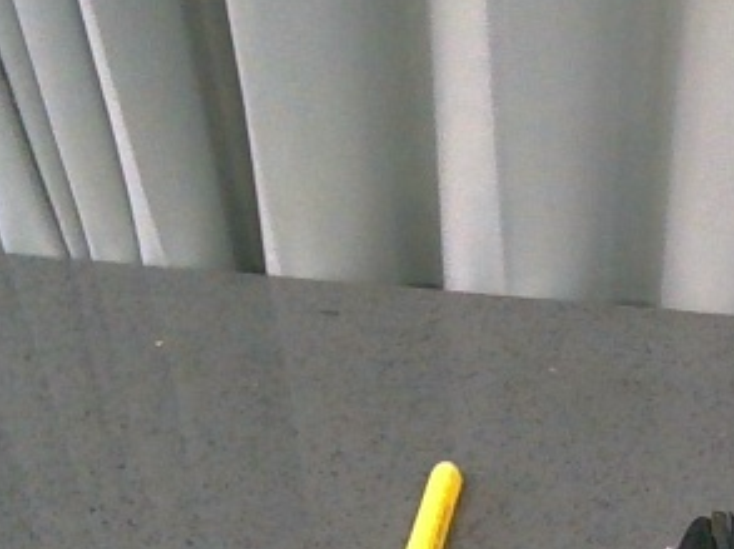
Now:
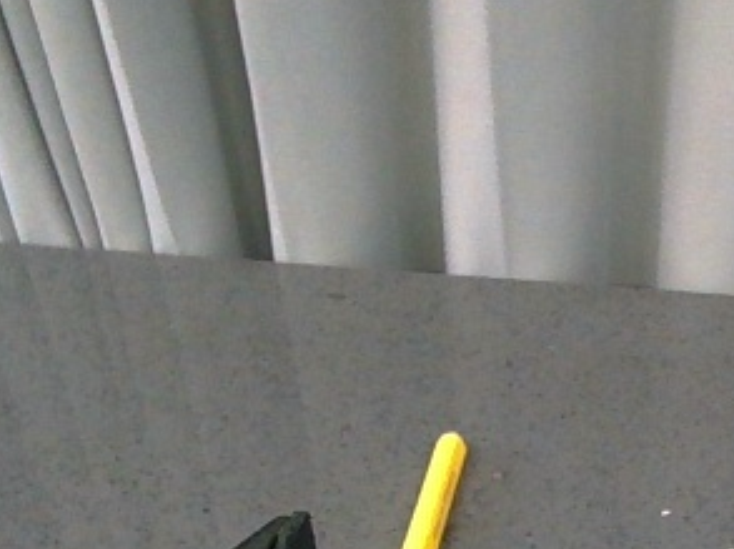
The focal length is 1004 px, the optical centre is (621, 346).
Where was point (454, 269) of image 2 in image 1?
[453, 285]
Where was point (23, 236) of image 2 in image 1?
[8, 245]
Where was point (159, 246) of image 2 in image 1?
[148, 258]
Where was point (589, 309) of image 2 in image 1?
[591, 328]
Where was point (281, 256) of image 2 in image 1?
[274, 270]
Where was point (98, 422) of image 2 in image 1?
[80, 445]
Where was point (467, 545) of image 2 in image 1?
out of view
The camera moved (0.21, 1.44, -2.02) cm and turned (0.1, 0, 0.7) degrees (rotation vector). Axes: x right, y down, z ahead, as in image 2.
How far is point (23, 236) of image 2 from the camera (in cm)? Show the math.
In image 1: (8, 245)
Lens distortion: too large to triangulate
Depth ≈ 70.0 cm
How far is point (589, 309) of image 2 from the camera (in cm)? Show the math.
In image 1: (591, 328)
Lens distortion: small
Without the rotation = (591, 328) rotated by (-0.1, 0, -0.7) degrees = (591, 330)
Shift in y = 330 - 309 = 21 px
Pixels from centre = 330 - 346 = -16 px
Depth = (focal length × move down - pixels from centre × move ahead) / shift = (1004 × 1.44 - (-16) × (-2.02)) / 21 = (1445.76 - 32.32) / 21 = 1413.44 / 21 = 67.3 cm
